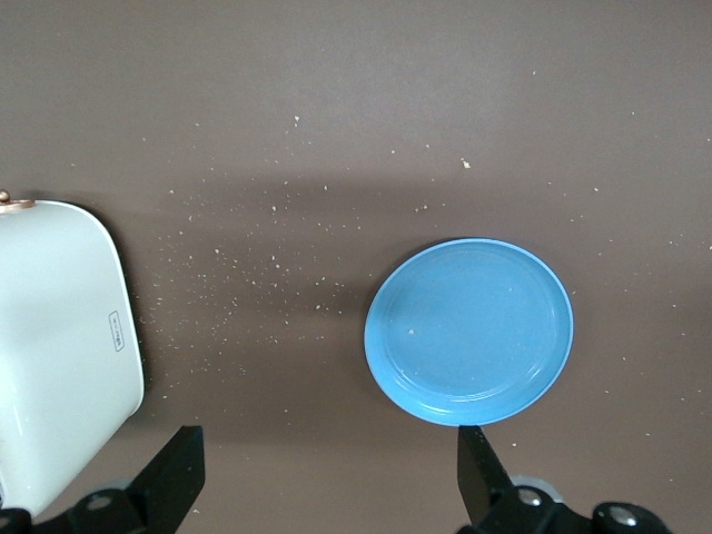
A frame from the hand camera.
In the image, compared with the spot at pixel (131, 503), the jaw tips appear higher.
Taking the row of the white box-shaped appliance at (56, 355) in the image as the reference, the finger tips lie below it.
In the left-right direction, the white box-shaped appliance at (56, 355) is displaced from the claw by 21.4 centimeters to the left.
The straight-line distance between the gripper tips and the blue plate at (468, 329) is 28.8 centimeters.
